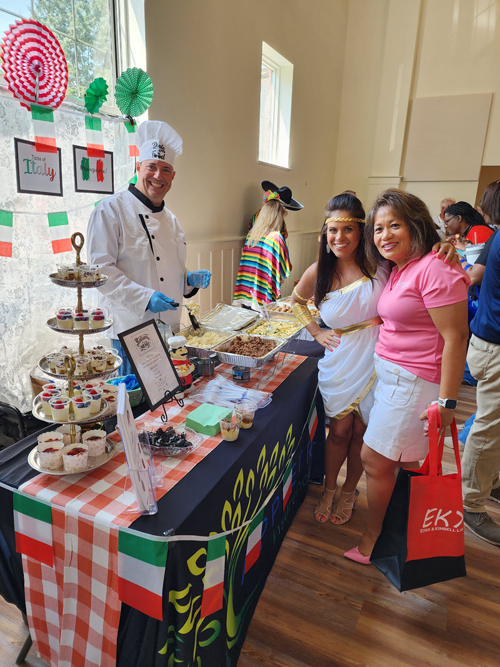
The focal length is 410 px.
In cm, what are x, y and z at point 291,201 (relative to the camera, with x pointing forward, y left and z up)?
(388, -39, 124)

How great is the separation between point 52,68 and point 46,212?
63 cm

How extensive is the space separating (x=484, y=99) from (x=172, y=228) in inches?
216

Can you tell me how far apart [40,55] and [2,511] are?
1.77m

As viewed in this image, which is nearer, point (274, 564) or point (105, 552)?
point (105, 552)

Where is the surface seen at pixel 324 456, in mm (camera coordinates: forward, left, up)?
(2277, -411, -677)

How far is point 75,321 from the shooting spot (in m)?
1.22

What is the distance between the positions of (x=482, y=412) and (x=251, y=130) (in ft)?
10.3

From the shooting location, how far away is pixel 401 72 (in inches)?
230

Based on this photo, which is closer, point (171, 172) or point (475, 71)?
point (171, 172)

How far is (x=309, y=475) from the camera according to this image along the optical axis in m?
2.27

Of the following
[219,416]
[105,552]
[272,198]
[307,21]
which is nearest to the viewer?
[105,552]

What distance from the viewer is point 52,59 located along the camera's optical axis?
1.77 m

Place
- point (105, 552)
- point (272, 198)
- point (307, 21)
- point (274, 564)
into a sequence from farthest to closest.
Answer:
point (307, 21) → point (272, 198) → point (274, 564) → point (105, 552)

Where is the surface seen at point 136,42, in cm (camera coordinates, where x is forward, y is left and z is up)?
(245, 67, 172)

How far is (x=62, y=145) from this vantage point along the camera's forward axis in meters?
2.09

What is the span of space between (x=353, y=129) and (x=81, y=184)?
211 inches

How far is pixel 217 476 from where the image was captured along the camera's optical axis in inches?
43.8

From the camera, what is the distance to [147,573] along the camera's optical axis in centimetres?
91

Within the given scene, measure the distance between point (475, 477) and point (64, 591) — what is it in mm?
1922

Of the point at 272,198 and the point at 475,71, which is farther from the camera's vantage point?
the point at 475,71

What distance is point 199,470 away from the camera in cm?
114

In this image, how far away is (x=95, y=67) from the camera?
237 cm
